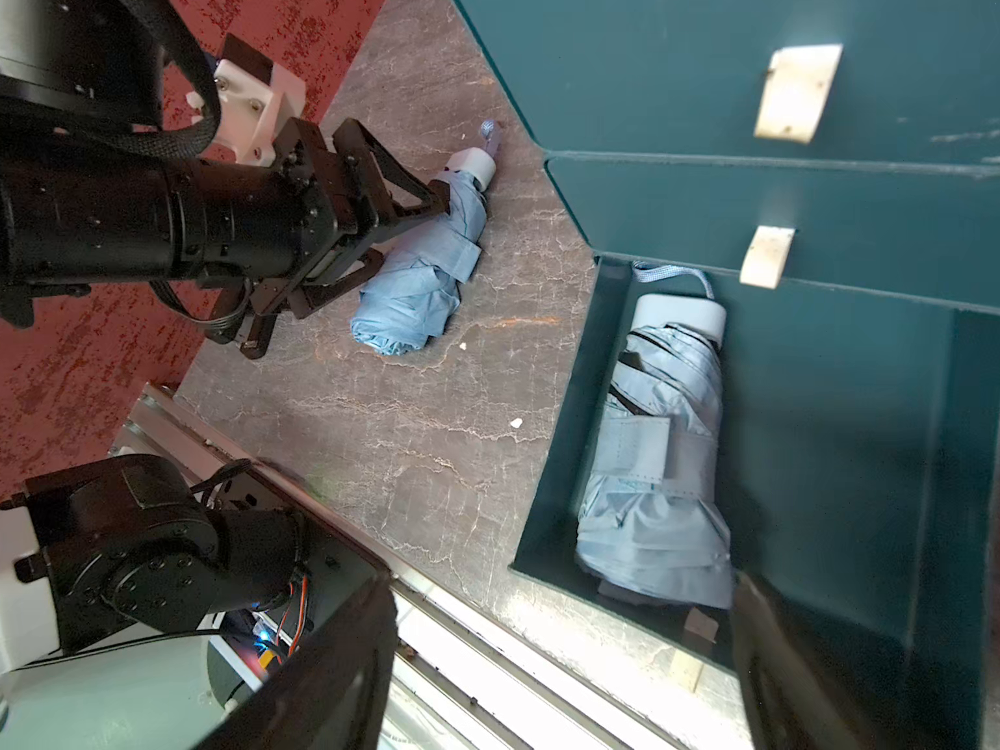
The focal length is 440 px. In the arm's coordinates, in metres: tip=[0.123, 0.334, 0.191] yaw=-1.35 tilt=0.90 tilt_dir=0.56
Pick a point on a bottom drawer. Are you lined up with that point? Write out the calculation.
Bottom drawer: at (885, 442)
Going straight down, the gripper lands at: (665, 565)
Offset right in the image ~ 0.110 m
Offset up in the image ~ 0.056 m
Image right, in the arm's axes = (cos(yaw), sin(yaw)) = (cos(-1.35), sin(-1.35)) = (0.219, -0.976)
Image up, in the arm's axes = (-sin(yaw), cos(yaw)) = (0.976, 0.219)
Move = offset right * image right + offset up * image up = 0.110 * (0.219, -0.976) + 0.056 * (0.976, 0.219) = (0.079, -0.095) m
Target = tip + move = (0.123, 0.334) + (0.079, -0.095) = (0.202, 0.239) m
Distance to move = sqrt(0.079**2 + (-0.095)**2) = 0.124 m
Lined up (within 0.02 m)? 0.124 >= 0.02, so no
